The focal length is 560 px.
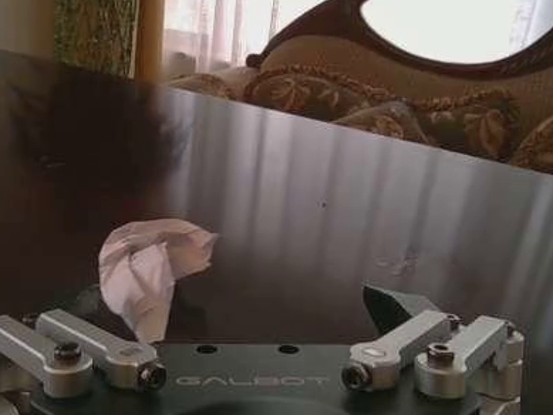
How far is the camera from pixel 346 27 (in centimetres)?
169.9

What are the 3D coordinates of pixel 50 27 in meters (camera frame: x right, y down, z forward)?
(-1.165, -0.931, 2.696)

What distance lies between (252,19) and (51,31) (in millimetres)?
1084

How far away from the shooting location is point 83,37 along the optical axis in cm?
191.6

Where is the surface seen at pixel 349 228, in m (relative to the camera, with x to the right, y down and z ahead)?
(0.039, 0.011, 0.317)

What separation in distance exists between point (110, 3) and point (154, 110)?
1614 mm

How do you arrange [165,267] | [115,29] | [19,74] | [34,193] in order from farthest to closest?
[115,29], [19,74], [34,193], [165,267]

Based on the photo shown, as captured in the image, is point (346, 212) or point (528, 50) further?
point (528, 50)

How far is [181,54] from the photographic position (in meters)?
2.710

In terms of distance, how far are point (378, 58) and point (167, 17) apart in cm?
135.5

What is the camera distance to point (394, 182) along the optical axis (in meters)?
0.389

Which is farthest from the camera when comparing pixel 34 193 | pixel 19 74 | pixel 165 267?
pixel 19 74

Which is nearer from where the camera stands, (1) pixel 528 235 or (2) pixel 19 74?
(1) pixel 528 235

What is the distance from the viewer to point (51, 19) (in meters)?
2.696

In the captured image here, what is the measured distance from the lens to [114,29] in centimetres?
194.9

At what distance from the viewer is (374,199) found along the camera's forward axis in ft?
1.174

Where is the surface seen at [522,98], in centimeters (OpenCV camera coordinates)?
(60.9, -27.4, 144.6)

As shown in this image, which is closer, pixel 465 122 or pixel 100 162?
pixel 100 162

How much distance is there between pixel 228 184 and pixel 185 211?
4.8 centimetres

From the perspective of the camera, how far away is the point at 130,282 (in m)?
0.211

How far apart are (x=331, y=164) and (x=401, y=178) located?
4.9 centimetres

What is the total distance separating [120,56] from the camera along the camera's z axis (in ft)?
6.604

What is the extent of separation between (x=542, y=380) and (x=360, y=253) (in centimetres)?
9.6
